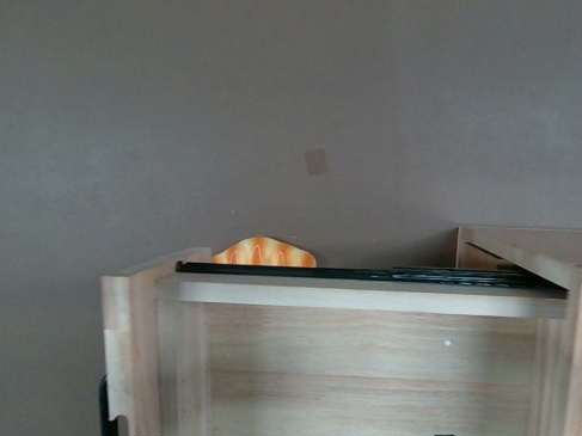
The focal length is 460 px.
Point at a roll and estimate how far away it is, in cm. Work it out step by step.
Position in the image: (262, 255)
Edges: (225, 249), (311, 253)
Apparent size = √((311 - 225)² + (253 - 249)²) = 86 px
Real size ≈ 10.2 cm
Distance from the camera = focal length × real size / apparent size = 460 × 10.2 / 86 = 54.6 cm
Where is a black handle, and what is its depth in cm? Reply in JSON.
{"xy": [109, 433], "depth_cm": 33.7}
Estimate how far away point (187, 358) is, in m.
0.336
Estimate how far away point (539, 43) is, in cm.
51.6
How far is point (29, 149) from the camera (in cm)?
57.9
